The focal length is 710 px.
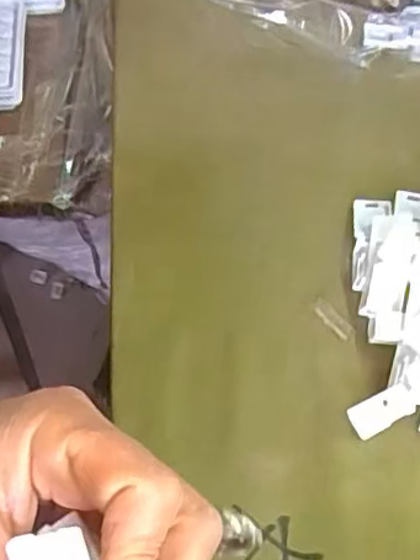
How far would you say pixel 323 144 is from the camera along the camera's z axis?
40.4 cm

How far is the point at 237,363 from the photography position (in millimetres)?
336

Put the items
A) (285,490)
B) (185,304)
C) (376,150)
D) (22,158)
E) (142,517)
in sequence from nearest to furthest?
(142,517)
(285,490)
(185,304)
(376,150)
(22,158)

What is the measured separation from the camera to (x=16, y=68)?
1.556ft

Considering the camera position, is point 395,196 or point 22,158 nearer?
point 395,196

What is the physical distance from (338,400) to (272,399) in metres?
0.03

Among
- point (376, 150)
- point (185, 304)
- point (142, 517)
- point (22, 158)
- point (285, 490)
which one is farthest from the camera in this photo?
point (22, 158)

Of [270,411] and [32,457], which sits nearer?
[32,457]

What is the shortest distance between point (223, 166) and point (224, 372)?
0.12m

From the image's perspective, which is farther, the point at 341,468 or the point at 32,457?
the point at 341,468

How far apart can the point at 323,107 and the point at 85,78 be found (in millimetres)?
161

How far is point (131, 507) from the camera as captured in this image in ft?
0.60

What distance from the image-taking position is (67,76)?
477 mm

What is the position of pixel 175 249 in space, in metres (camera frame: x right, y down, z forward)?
(-0.018, -0.015, 0.365)

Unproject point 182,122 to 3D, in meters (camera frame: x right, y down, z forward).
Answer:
(-0.016, -0.088, 0.410)

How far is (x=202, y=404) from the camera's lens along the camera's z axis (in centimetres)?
32.3

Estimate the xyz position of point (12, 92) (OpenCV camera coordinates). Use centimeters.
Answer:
(-12.4, -11.7, 45.2)

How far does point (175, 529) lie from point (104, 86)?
342 millimetres

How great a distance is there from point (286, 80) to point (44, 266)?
2.786 ft

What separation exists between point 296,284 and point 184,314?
58mm

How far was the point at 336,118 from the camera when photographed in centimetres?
41.2

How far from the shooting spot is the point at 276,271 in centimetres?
36.2

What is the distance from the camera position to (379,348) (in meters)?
0.34
